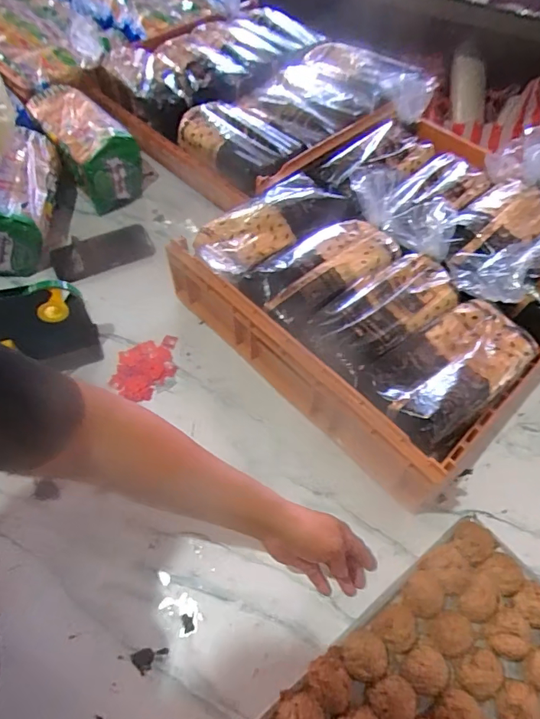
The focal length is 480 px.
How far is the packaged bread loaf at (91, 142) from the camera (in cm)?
91.8
